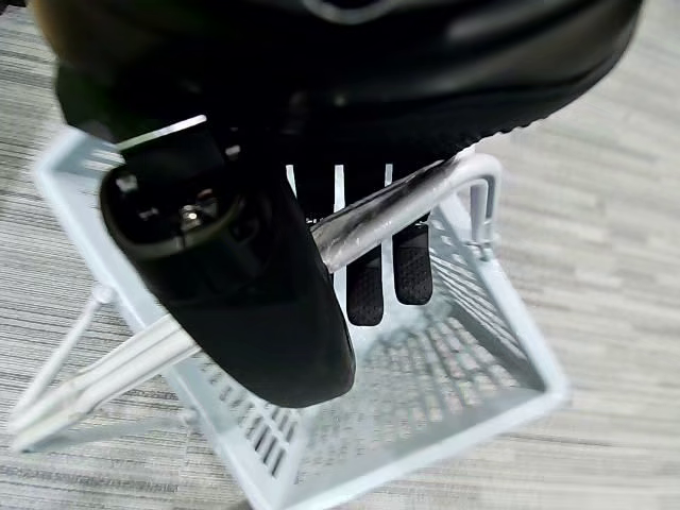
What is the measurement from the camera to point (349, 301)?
0.134m

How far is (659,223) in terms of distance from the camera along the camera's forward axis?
908 mm

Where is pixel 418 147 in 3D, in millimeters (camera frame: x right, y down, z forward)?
(16, -23, 64)

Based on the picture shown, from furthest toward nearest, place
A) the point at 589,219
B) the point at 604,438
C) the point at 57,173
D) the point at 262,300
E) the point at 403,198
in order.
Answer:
the point at 589,219 > the point at 604,438 > the point at 57,173 > the point at 403,198 > the point at 262,300

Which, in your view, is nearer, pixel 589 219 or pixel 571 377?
pixel 571 377

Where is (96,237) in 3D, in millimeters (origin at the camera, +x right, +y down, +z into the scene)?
(-192, -20, 254)

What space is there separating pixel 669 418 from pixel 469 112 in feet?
3.509

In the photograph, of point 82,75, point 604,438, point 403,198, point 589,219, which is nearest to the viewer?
point 82,75

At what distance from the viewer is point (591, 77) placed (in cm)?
5.6

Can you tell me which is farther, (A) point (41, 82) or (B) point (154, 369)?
(A) point (41, 82)

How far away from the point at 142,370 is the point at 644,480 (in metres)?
1.004

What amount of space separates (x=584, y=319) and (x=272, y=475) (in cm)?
80.4

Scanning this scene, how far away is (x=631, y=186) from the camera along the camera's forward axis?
3.061ft

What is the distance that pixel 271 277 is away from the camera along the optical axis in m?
0.061

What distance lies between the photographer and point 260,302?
0.063m

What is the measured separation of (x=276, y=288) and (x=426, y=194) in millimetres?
60

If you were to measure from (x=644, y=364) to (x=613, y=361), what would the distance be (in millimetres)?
91

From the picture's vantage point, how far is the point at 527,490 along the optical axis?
24.23 inches

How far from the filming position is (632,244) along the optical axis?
862mm

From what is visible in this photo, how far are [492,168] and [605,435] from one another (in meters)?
0.864

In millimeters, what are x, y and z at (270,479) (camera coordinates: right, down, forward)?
(-59, 185, 274)

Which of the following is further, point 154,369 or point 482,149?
point 482,149

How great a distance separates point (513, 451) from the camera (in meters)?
0.634
